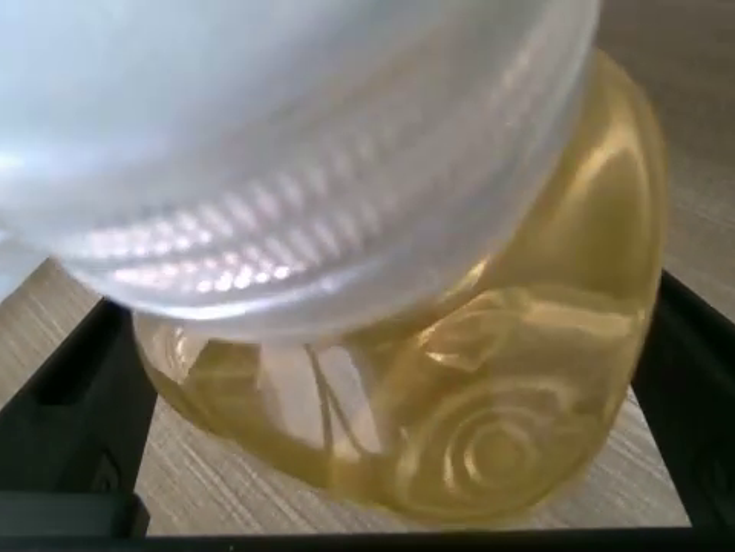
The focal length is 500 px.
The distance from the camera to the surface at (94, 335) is 8 centimeters.
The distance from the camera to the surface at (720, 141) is 20 centimeters.
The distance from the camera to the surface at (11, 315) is 26 centimeters.
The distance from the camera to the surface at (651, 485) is 16 centimeters.
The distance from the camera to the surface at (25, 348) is 25 centimeters.
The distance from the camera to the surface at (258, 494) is 19 centimeters.
